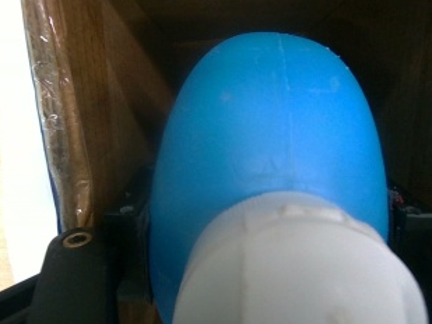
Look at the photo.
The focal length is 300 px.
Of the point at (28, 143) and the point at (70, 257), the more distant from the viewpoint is the point at (28, 143).
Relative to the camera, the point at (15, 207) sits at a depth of 25 centimeters.
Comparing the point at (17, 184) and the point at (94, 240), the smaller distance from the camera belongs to the point at (94, 240).
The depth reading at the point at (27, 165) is 24 centimeters.
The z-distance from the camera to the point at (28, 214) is 25 centimeters.
